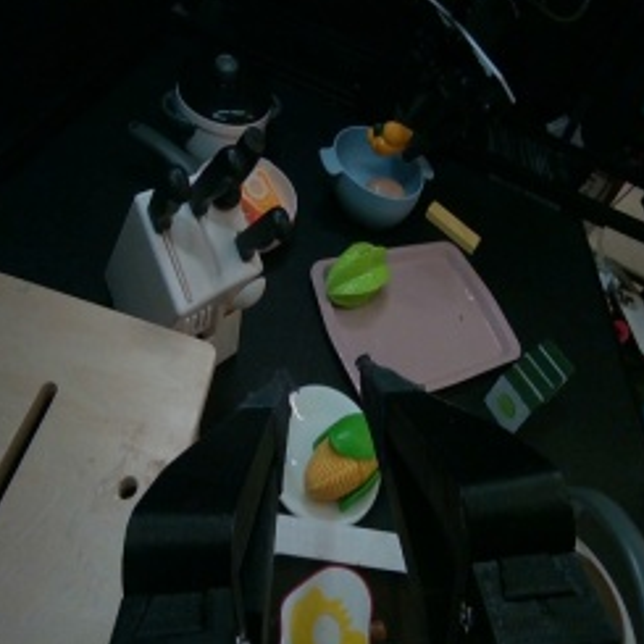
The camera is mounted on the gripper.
Measure the spot at pixel (440, 161) to the spot at pixel (201, 67), straight line.
A) 19.1 centimetres
B) 83.4 centimetres
C) 39.9 centimetres
D) 174.1 centimetres
Answer:
C
Hey, which is nearer the camera, the spot at pixel (201, 67) or the spot at pixel (477, 51)?
A) the spot at pixel (477, 51)
B) the spot at pixel (201, 67)
Answer:
A
Tell me the distance from the camera to the spot at pixel (477, 82).
A) 23.7 centimetres
B) 44.1 centimetres
C) 12.7 centimetres
D) 6.8 centimetres
Answer:
B
